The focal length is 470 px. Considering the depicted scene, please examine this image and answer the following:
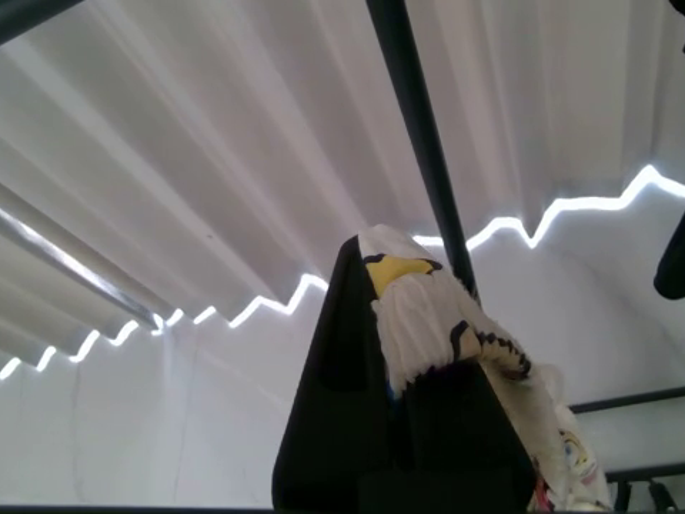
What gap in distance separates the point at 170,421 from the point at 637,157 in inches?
58.53

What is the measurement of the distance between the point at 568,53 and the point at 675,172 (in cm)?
51.6

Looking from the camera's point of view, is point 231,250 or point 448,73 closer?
point 448,73

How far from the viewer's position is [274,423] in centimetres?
124.7

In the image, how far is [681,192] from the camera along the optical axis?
3.978ft

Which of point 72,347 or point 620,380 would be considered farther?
point 72,347

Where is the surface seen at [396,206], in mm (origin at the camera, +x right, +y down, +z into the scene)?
(147, -138, 1270)

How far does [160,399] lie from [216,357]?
0.213 m

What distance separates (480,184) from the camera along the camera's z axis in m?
1.242

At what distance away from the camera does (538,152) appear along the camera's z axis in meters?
1.167

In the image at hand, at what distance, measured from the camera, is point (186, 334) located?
149.4 cm

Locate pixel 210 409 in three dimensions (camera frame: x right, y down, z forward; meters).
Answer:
(-0.383, 0.443, 1.333)

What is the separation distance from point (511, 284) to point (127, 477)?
1.209 meters

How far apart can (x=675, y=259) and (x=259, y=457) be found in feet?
3.388

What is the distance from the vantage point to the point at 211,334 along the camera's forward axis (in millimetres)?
1466

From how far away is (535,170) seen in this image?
119.5cm

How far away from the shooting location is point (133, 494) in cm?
126.7

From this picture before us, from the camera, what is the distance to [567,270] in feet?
4.000

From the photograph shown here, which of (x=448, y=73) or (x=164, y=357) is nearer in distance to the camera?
(x=448, y=73)

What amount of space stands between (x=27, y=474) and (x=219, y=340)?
74.6 cm

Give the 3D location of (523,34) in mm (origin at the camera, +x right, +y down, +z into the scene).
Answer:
(348, -428, 891)
